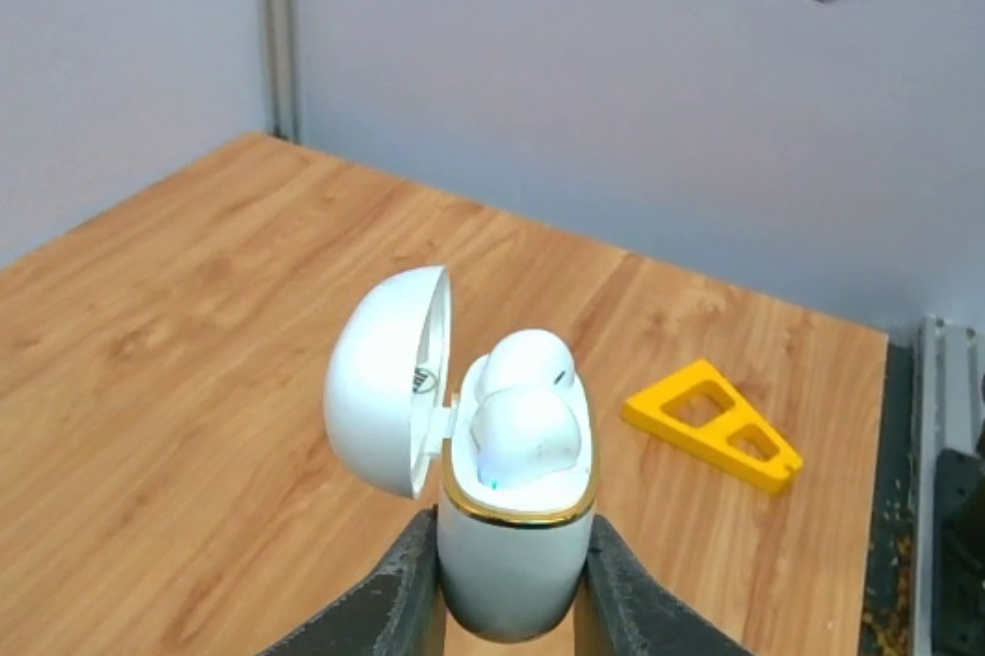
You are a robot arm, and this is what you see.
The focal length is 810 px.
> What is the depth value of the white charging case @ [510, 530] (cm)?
10.5
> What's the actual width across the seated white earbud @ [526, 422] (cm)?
1.4
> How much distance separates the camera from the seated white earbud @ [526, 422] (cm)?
10.9
